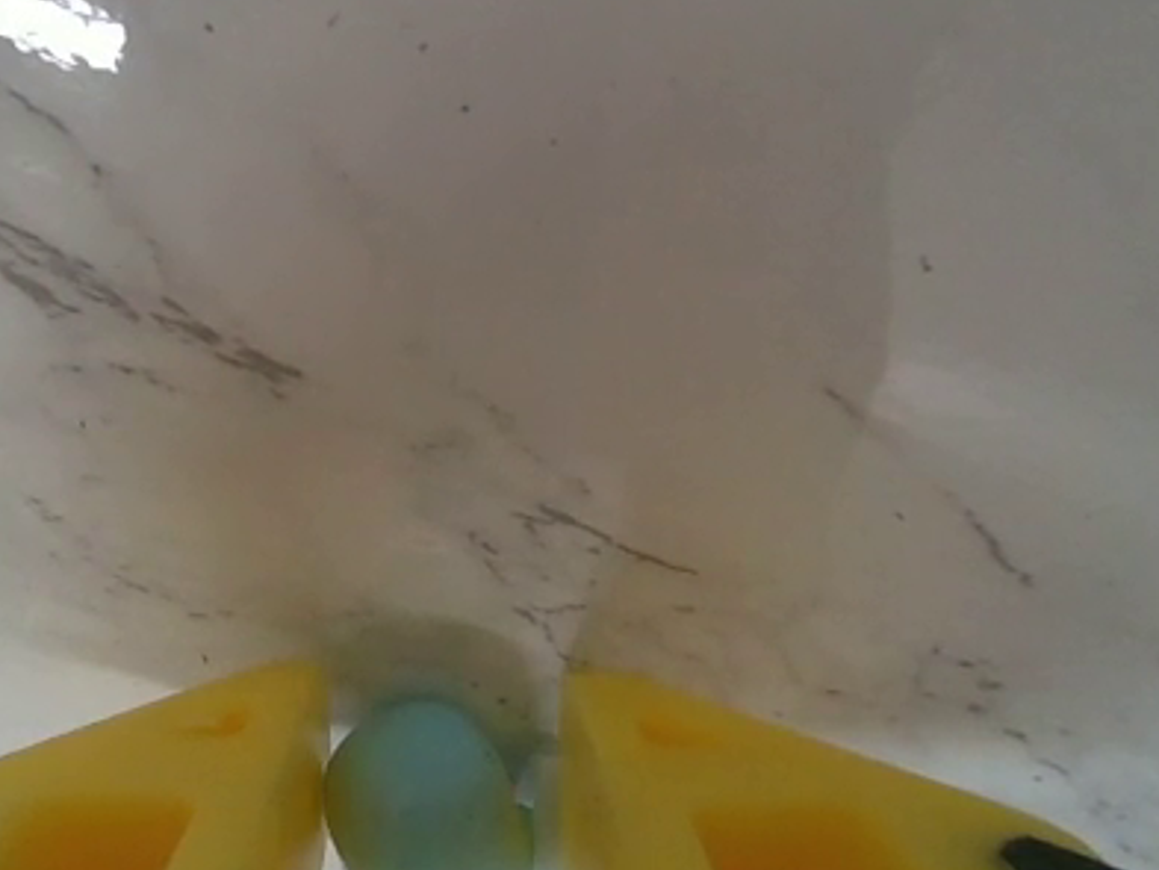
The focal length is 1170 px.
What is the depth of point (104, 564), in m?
0.087
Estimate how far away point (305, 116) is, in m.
0.064
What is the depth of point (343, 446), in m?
0.079
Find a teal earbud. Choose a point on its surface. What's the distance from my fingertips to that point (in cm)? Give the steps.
Where the fingertips would meet: at (444, 716), depth ≈ 9.3 cm
Teal earbud: at (426, 827), depth ≈ 8.6 cm
Forward = object depth - fingertip depth = 8.6 - 9.3 = -0.7 cm
Right of the fingertips ≈ -0.1 cm
Down from the fingertips ≈ 0.5 cm
Distance = √(forward² + right² + down²) = √((-0.7)² + (-0.1)² + 0.5²) = 0.9 cm
